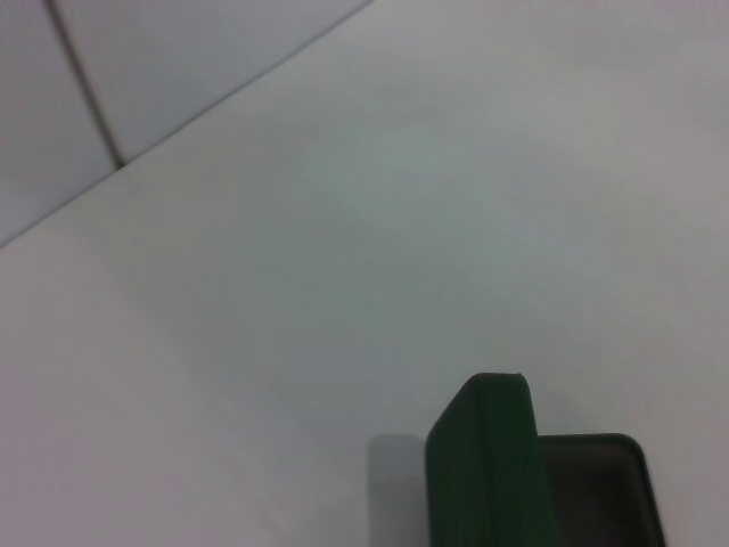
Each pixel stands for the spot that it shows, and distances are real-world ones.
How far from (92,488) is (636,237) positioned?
25.9 centimetres

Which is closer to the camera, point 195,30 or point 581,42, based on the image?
point 195,30

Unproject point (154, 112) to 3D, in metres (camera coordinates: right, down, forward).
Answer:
(-0.100, -0.081, 0.344)

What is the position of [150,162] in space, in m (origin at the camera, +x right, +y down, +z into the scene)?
(-0.106, -0.059, 0.358)

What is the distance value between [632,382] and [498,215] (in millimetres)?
98

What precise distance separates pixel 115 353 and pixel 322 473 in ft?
0.34

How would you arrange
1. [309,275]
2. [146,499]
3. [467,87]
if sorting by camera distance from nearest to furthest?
[146,499] < [309,275] < [467,87]

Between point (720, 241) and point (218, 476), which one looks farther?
point (720, 241)

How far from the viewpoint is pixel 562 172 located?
348mm

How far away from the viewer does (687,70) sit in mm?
385

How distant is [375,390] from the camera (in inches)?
11.37

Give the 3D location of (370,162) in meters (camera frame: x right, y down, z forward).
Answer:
(0.007, -0.059, 0.354)

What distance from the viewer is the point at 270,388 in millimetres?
291

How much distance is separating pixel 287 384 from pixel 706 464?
0.17 meters

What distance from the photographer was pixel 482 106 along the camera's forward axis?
1.222 ft

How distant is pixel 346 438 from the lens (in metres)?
0.28

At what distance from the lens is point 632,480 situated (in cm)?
26.1

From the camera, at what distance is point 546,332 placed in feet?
0.99

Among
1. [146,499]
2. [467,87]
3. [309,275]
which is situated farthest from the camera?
[467,87]

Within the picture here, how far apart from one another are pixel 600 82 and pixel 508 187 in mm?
91

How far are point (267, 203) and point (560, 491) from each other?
18.7 centimetres

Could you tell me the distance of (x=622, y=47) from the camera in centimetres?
39.4

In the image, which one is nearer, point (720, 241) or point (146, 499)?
point (146, 499)
